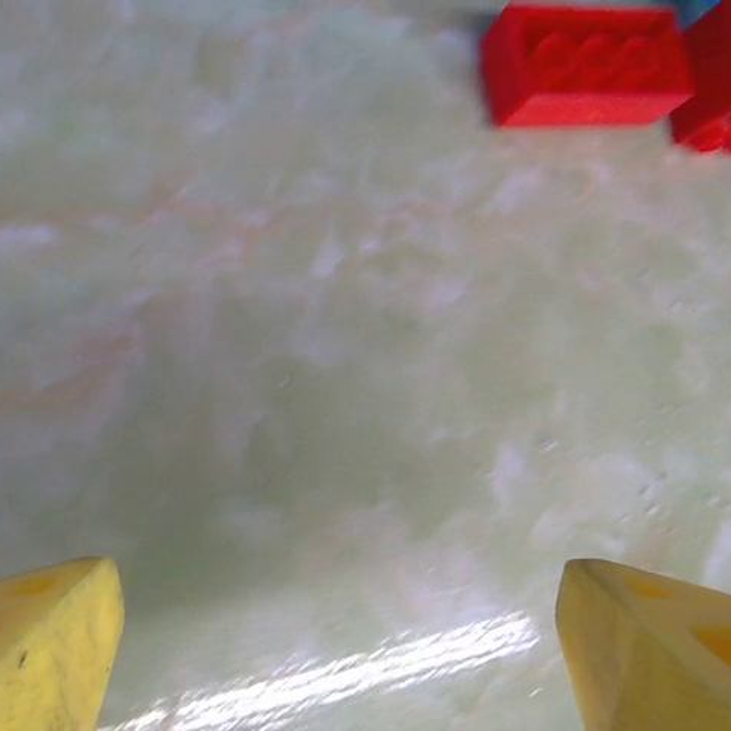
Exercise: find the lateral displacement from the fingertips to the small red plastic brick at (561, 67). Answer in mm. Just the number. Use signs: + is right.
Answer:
+68
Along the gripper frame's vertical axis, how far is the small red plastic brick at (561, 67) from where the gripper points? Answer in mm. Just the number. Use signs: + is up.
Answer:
+63
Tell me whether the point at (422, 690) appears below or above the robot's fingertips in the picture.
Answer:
below
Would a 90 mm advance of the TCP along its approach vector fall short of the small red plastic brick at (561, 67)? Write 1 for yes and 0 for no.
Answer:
1
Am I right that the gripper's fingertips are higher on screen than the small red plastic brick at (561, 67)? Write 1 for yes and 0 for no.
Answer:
0
